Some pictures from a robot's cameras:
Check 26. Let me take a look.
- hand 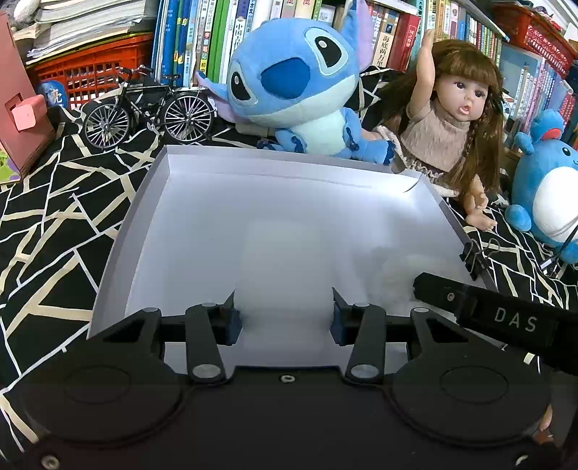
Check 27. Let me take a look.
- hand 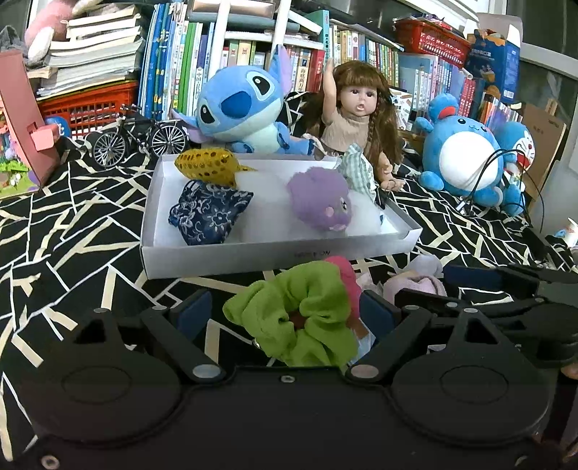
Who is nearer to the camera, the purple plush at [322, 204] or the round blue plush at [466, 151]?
The purple plush.
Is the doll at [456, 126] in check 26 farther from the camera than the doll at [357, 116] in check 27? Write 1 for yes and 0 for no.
0
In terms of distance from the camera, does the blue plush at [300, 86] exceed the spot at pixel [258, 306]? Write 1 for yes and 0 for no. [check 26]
1
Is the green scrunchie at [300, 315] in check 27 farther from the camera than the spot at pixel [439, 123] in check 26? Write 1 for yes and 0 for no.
0
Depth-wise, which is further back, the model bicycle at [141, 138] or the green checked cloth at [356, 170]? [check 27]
The model bicycle.
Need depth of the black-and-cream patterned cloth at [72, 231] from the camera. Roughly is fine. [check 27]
230 mm.
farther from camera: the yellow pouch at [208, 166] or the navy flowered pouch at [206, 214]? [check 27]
The yellow pouch.
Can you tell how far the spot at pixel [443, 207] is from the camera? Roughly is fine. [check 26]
264 mm.
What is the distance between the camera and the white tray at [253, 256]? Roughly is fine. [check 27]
230 mm.
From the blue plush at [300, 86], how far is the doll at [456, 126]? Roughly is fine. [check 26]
209 mm.
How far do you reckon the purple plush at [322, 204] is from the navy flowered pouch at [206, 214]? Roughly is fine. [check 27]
104 mm.
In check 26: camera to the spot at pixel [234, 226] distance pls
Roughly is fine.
221 mm.
